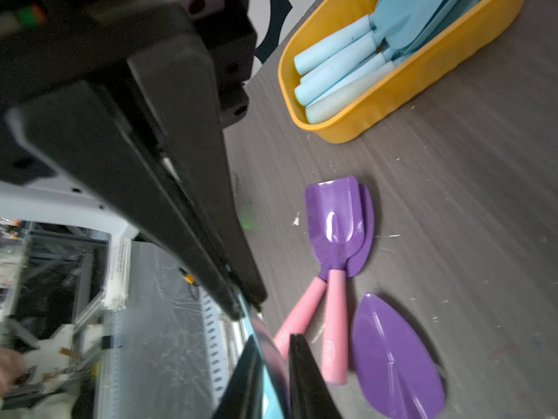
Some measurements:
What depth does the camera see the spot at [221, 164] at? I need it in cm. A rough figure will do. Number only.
8
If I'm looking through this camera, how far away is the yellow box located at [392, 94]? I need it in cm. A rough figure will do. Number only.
24
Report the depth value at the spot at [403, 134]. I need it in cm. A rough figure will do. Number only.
27
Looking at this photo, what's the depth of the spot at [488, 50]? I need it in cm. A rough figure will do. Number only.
23
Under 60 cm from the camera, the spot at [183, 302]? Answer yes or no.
Yes.
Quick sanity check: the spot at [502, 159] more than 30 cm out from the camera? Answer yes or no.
No.
